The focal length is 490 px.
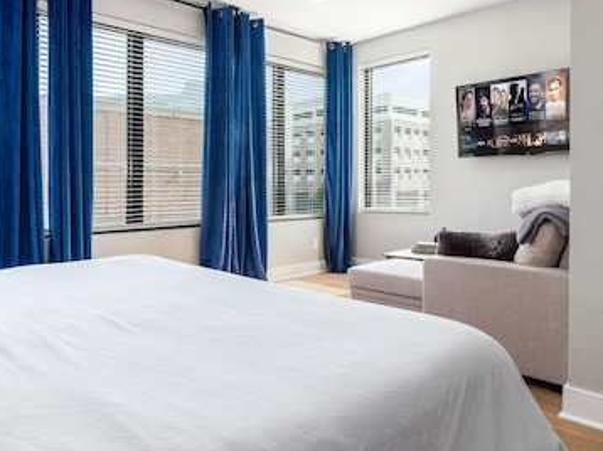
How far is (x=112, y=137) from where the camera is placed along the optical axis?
385 centimetres

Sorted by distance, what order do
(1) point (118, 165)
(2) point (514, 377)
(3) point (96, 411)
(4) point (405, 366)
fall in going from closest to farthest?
(3) point (96, 411) < (4) point (405, 366) < (2) point (514, 377) < (1) point (118, 165)

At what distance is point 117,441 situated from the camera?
705 mm

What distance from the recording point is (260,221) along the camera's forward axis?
491 cm

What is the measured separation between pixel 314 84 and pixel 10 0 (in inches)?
142

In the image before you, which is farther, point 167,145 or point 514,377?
point 167,145

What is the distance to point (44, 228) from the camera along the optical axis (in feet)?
10.6

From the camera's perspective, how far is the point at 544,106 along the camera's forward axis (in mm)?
4715

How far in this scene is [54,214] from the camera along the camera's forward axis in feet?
10.7

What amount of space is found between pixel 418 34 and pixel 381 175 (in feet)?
5.43

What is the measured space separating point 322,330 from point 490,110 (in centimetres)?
437

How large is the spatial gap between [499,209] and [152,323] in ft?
14.8

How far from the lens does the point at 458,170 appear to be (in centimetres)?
538

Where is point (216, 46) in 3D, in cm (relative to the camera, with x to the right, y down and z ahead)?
(-81, -169, 440)

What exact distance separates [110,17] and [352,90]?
3158mm

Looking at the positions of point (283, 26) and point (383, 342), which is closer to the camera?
point (383, 342)

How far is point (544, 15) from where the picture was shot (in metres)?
4.73

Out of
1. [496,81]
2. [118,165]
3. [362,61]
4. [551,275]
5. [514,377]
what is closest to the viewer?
[514,377]

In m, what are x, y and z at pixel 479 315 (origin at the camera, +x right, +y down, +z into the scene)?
(0.96, 0.49, 2.95)

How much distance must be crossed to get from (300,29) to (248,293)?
4.43m

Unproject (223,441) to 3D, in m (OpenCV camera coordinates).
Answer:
(-0.12, 0.32, 0.73)

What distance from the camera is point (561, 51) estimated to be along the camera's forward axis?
467cm

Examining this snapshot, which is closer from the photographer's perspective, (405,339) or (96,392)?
(96,392)
